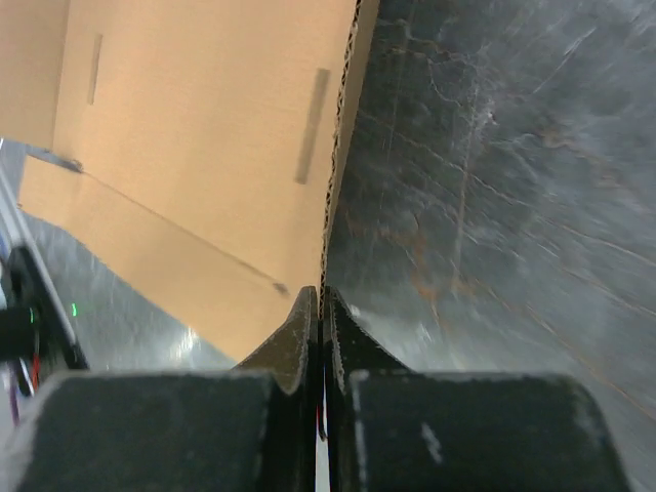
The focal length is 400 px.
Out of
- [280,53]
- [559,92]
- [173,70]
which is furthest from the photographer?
[173,70]

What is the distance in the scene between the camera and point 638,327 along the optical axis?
145 millimetres

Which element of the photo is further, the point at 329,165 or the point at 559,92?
the point at 329,165

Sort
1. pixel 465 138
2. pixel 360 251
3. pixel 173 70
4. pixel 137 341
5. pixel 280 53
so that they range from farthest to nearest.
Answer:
1. pixel 137 341
2. pixel 173 70
3. pixel 280 53
4. pixel 360 251
5. pixel 465 138

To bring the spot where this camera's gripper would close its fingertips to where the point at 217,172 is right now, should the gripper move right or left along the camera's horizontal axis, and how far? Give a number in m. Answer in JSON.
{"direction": "left", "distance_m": 0.068}

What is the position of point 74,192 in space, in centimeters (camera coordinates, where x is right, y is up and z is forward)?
(-23.3, 5.0, 36.7)

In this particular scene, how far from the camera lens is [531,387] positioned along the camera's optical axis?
0.033 metres

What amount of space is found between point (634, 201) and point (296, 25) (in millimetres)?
186

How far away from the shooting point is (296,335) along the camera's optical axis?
9.8cm

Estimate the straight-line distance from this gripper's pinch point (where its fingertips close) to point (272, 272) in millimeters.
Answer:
94

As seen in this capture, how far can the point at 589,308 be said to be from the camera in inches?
6.01

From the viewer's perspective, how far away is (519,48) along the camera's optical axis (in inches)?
6.46

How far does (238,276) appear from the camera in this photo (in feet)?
0.828

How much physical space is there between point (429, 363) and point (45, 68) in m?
0.432

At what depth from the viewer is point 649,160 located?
14.2cm

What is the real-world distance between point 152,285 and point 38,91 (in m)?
0.243

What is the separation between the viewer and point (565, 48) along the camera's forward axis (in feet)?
0.509

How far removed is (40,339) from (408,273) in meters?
0.392

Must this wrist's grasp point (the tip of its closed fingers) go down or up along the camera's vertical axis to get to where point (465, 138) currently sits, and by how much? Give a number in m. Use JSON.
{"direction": "up", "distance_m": 0.066}

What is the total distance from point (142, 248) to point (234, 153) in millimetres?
116

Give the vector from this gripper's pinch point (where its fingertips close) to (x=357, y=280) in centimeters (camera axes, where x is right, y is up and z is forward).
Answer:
(1.8, 0.1, 6.0)

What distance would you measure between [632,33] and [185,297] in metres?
0.274

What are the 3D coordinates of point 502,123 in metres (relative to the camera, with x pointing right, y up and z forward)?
(0.075, 0.052, 0.168)

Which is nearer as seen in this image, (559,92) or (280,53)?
(559,92)

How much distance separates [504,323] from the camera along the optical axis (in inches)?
6.69

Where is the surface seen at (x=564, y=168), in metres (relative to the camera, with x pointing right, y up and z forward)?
(0.094, 0.031, 0.156)

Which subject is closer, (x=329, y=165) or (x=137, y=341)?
(x=329, y=165)
